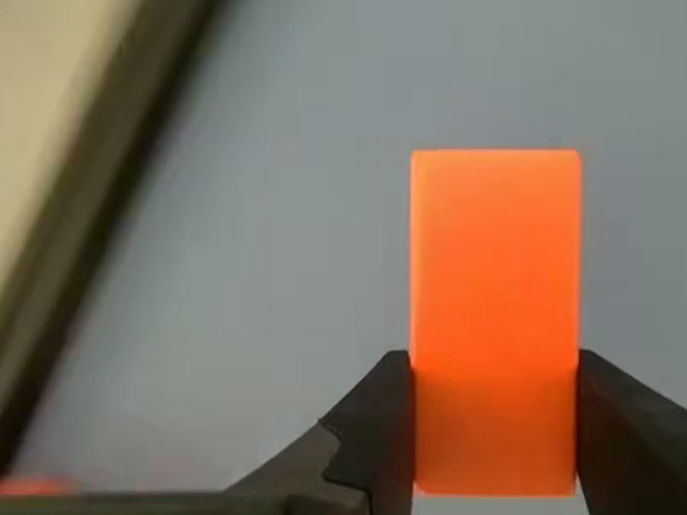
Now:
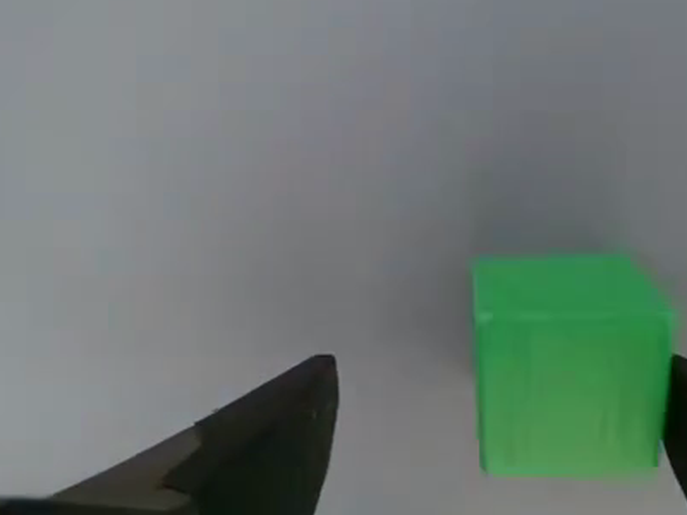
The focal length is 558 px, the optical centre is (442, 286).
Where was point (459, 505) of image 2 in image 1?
out of view
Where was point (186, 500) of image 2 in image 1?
on the gripper
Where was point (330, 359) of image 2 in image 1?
on the gripper
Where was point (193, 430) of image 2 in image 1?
on the gripper
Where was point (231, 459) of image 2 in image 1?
on the gripper
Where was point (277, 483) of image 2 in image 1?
on the gripper
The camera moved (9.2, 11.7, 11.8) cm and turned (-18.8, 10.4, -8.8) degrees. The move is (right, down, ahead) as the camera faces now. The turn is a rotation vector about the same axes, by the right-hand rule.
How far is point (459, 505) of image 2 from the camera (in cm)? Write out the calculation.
In image 1: out of view, so can't triangulate
Estimated depth ≈ 13.7 cm
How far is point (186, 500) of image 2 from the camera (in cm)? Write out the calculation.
In image 1: it moves with the camera, so can't triangulate
Estimated depth ≈ 5.7 cm
